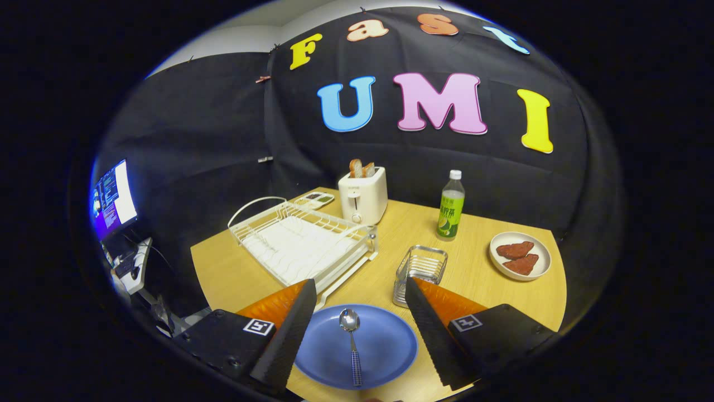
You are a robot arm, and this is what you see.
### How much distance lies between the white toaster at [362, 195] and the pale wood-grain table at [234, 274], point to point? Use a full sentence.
The distance from the white toaster at [362, 195] to the pale wood-grain table at [234, 274] is 18.2 inches.

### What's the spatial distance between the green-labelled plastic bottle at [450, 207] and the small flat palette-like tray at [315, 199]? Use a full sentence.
The real-world distance between the green-labelled plastic bottle at [450, 207] and the small flat palette-like tray at [315, 199] is approximately 23.1 inches.

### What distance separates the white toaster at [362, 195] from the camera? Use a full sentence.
The white toaster at [362, 195] is at a depth of 20.8 inches.

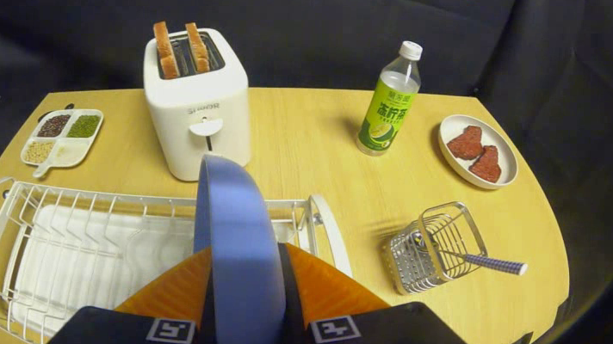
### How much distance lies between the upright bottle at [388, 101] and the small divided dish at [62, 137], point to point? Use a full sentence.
The distance from the upright bottle at [388, 101] to the small divided dish at [62, 137] is 22.1 inches.

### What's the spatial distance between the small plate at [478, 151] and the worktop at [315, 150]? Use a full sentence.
The real-world distance between the small plate at [478, 151] and the worktop at [315, 150] is approximately 13.6 inches.

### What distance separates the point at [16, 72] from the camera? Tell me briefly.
The point at [16, 72] is at a depth of 14.4 inches.

